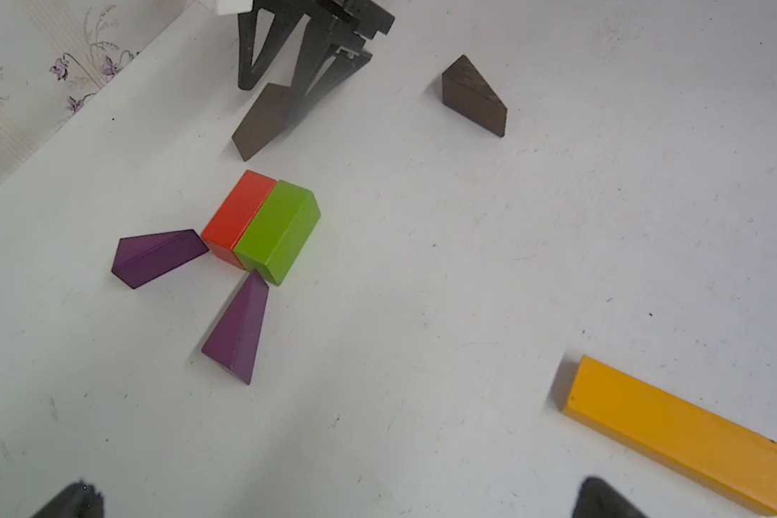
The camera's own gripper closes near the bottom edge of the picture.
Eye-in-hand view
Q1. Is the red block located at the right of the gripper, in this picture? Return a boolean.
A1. false

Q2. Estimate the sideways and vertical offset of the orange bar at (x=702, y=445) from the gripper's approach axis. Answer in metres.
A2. right 0.173, down 0.098

